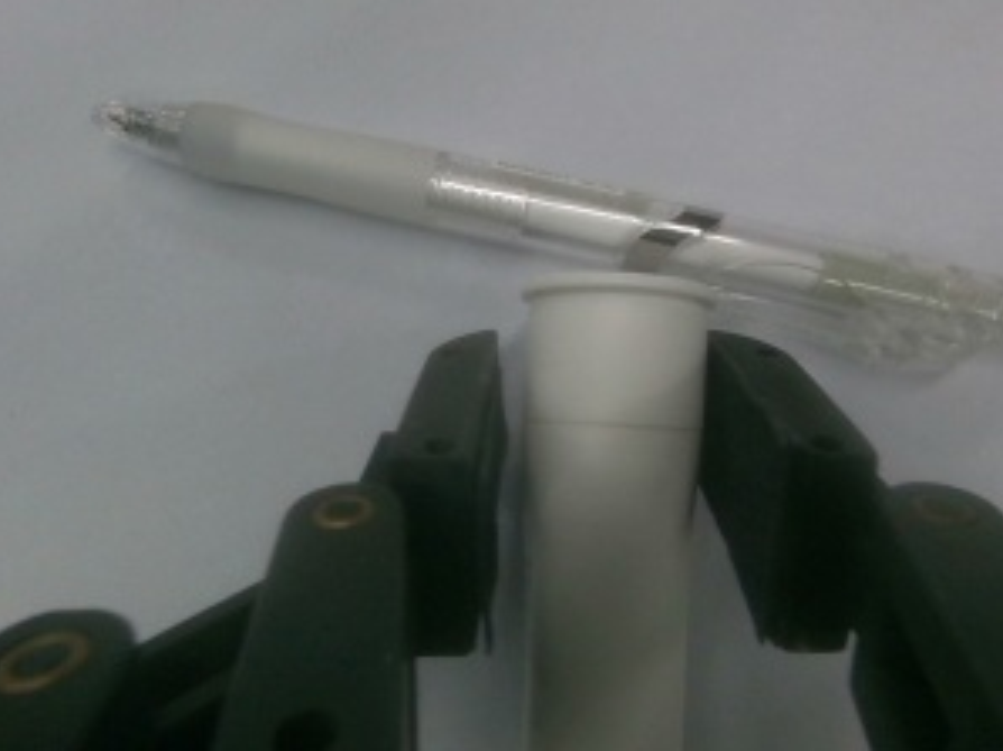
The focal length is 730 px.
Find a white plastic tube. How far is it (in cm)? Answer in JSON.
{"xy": [610, 500], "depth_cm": 8.1}
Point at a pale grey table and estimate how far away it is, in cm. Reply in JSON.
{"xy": [72, 449], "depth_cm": 11.1}
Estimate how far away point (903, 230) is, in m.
0.12
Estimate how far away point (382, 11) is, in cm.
11.9
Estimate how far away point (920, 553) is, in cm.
6.2
